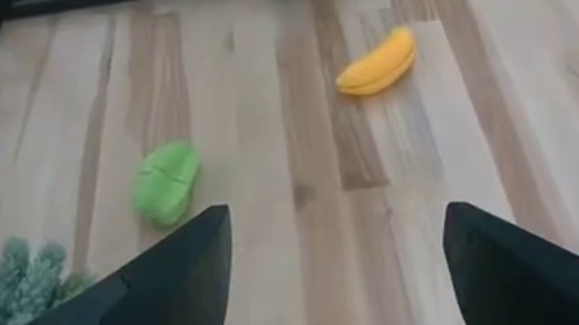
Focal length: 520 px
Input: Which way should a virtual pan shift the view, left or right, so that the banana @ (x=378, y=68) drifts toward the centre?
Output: Right.
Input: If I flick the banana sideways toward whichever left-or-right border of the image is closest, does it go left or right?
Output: Right.
